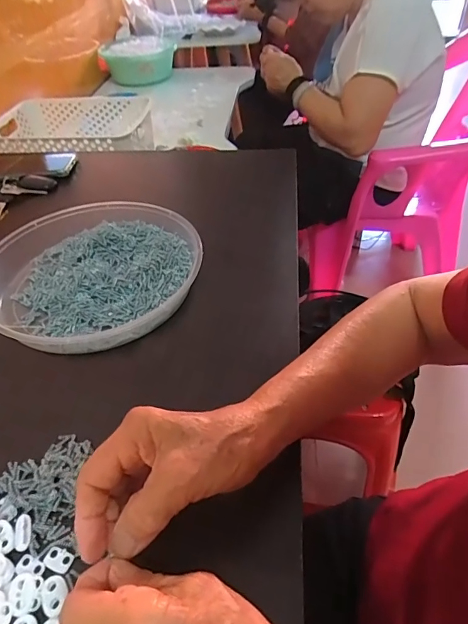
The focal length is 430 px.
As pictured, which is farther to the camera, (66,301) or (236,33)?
(236,33)

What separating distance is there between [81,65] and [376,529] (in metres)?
1.400

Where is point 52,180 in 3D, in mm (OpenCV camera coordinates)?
(-281, -203, 661)

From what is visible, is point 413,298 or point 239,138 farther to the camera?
point 239,138

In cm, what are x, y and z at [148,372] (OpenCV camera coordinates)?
(-8.1, 5.7, 40.3)

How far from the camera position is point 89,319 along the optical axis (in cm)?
43.6

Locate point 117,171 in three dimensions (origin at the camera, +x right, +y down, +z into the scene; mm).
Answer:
(-194, -234, 711)

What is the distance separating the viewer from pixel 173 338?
0.421m

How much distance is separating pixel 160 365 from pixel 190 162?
16.62 inches

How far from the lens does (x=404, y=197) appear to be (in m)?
1.098

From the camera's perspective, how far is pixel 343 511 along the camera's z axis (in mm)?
525

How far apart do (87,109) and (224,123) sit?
35.1cm

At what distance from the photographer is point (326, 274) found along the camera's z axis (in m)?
1.308

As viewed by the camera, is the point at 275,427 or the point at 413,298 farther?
the point at 413,298

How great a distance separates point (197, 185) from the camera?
711 millimetres

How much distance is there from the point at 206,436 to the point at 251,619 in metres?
0.088

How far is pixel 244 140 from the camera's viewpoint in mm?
1541

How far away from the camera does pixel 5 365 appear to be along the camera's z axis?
414 millimetres

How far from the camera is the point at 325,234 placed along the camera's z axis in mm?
1185

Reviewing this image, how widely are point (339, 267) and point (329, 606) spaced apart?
0.996 meters

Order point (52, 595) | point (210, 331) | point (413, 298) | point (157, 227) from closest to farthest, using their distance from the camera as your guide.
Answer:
point (52, 595) < point (413, 298) < point (210, 331) < point (157, 227)

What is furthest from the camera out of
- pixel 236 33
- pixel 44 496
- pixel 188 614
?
pixel 236 33

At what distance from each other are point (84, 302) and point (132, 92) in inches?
46.19
